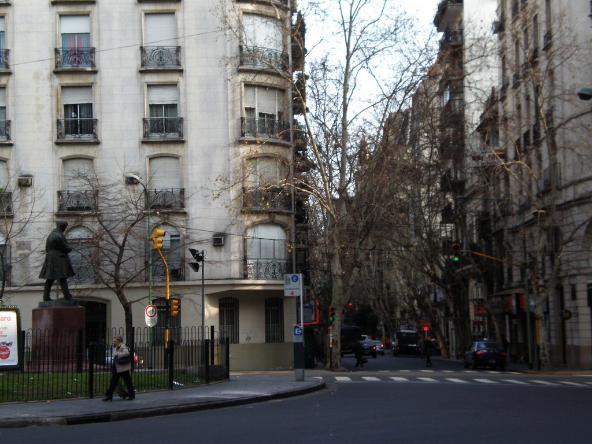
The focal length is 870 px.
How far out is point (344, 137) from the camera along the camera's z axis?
39.4 meters

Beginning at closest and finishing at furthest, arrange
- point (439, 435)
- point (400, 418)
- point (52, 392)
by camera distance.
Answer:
point (439, 435) < point (400, 418) < point (52, 392)

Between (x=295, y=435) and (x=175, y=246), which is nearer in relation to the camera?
(x=295, y=435)

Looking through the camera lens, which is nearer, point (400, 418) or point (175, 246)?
point (400, 418)

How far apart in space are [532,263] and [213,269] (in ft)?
56.6

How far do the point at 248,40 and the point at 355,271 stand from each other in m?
12.4

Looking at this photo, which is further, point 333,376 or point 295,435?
point 333,376

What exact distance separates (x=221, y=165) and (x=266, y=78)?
4801 mm

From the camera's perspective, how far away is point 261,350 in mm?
41938

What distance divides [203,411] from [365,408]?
332 cm

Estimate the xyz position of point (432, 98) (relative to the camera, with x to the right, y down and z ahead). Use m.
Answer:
(6.40, -5.77, 40.62)

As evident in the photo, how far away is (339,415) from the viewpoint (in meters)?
16.2

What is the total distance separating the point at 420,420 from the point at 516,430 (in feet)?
6.48

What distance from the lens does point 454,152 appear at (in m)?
47.5

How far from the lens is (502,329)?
2366 inches

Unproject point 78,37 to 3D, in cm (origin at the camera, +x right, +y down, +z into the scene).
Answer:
(-1058, -895, 4219)

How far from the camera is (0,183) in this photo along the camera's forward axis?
4178 cm

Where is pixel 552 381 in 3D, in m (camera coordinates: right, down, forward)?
(8.93, 5.55, 30.25)

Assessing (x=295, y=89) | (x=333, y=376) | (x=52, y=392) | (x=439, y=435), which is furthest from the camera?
(x=295, y=89)

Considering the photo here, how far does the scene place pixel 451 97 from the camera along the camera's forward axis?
59.6 metres

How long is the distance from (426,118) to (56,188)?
18104 millimetres

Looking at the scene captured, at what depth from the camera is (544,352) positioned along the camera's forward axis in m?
39.9

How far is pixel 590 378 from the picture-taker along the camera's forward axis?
106 feet
